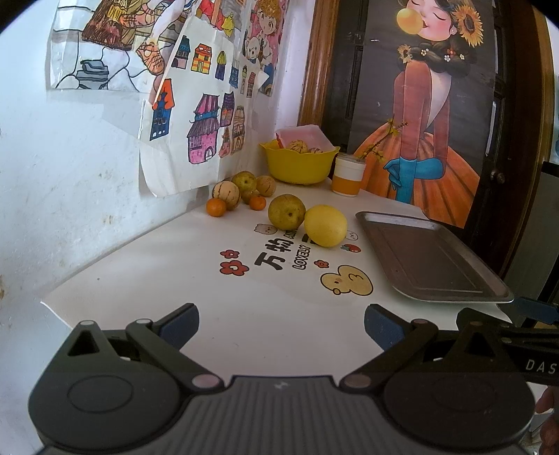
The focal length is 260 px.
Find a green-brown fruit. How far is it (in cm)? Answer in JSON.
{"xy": [287, 212], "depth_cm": 37.2}
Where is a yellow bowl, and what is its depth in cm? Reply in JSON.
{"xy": [297, 165], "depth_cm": 62.5}
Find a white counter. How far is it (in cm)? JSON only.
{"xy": [210, 315], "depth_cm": 20.0}
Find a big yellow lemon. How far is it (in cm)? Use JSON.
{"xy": [326, 226], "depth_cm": 33.8}
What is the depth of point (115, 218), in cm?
25.1
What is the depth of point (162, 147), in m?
0.30
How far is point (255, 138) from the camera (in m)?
0.64
